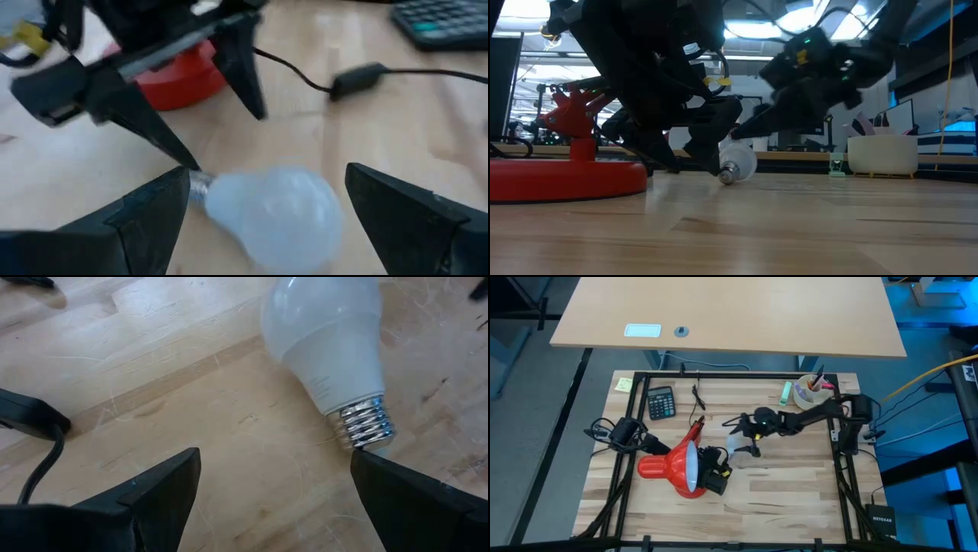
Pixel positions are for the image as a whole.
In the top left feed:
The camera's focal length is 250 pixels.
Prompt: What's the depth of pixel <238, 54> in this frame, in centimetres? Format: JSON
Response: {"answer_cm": 19}

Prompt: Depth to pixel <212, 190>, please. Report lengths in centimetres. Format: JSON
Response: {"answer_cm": 15}

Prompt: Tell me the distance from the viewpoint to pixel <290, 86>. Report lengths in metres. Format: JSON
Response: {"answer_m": 0.27}

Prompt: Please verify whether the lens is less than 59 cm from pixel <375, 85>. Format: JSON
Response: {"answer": true}

